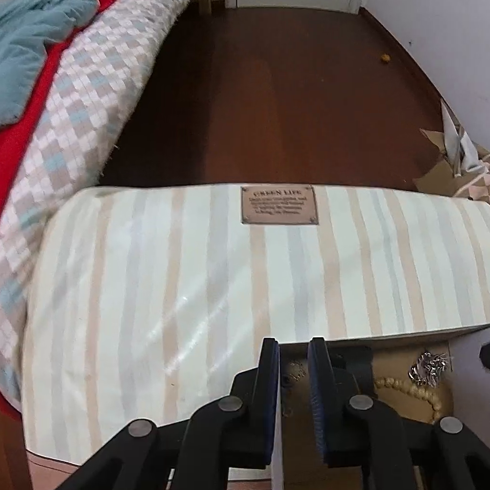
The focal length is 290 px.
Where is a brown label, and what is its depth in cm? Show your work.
Pixel: (274, 204)
Opposite edges: (241, 204), (316, 204)
Size in the image = 316 - 241 = 75 px
Real size: about 7.4 cm
Distance from the camera = focal length * real size / size in the image = 290 * 7.4 / 75 = 28.6 cm
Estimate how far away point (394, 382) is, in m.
0.23
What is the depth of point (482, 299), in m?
0.27
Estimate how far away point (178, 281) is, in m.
0.25
